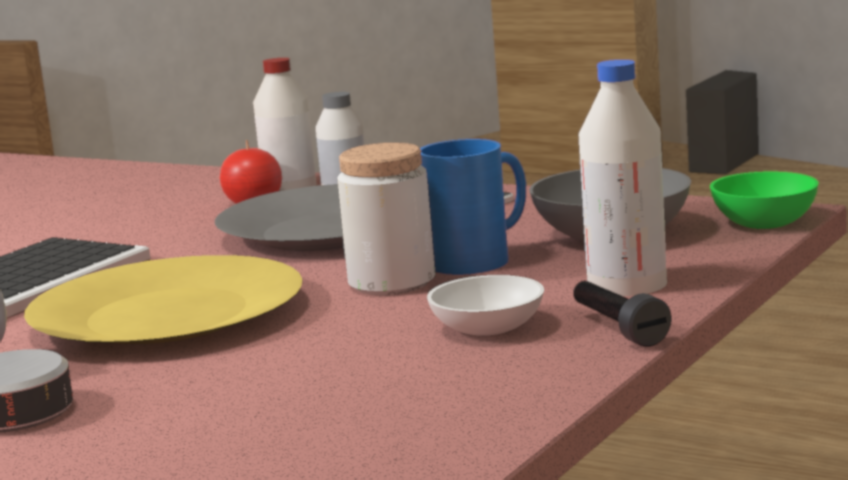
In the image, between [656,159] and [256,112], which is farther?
[256,112]

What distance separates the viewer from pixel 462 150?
1433mm

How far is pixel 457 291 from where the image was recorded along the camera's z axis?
127.5 centimetres

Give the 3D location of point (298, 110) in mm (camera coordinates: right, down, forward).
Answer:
(-138, -142, 1727)

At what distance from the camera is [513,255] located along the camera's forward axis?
1.437 m

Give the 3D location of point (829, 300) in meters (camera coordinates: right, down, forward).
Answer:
(0.817, 0.122, 3.168)

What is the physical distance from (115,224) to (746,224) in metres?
0.666

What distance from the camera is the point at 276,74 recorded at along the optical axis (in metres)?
1.725

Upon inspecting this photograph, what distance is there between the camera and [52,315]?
1329 millimetres

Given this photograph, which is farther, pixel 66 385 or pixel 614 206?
pixel 614 206

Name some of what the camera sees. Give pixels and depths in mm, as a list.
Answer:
- bottle (285, 124): 1723 mm
- mug (470, 204): 1375 mm

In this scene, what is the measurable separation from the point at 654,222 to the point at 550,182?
0.797 ft

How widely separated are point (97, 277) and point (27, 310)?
101 millimetres

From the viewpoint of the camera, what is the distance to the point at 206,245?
1562 mm

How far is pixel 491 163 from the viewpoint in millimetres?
1376

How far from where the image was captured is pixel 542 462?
100.5cm

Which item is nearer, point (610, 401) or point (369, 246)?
point (610, 401)

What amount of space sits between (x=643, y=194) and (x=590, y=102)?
3046 millimetres
